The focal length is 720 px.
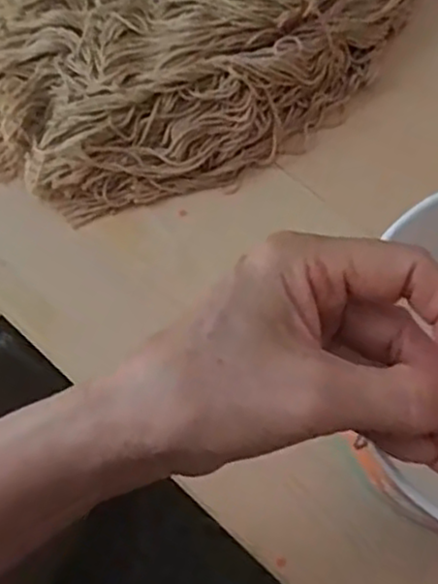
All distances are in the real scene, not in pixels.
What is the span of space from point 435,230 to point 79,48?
0.271m

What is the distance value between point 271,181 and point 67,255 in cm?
14.6

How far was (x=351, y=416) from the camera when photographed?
0.233 meters

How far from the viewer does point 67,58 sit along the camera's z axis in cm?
46.6

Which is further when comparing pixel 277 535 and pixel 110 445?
pixel 277 535

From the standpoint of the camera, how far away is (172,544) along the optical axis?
107.0cm

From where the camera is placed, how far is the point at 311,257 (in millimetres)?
252

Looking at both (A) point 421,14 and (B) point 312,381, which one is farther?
(A) point 421,14

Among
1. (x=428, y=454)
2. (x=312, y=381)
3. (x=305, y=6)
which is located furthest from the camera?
(x=305, y=6)

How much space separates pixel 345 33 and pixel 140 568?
84.7cm

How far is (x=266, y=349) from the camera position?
237 mm

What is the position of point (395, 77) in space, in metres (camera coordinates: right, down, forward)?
(0.126, -0.153, 0.510)

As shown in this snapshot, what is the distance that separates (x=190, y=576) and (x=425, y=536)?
725 mm

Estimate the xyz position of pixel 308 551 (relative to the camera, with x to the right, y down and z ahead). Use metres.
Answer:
(0.050, 0.144, 0.406)

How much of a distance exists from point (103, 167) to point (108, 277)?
0.075 metres

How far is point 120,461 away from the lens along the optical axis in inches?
9.70

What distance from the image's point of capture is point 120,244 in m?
0.479

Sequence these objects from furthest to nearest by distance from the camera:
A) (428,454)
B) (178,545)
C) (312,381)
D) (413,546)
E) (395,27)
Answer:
(178,545)
(395,27)
(413,546)
(428,454)
(312,381)

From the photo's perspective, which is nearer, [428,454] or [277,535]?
[428,454]

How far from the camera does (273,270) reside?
0.824 feet

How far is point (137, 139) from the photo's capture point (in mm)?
457

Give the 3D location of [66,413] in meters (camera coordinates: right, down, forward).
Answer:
(-0.052, 0.041, 0.246)
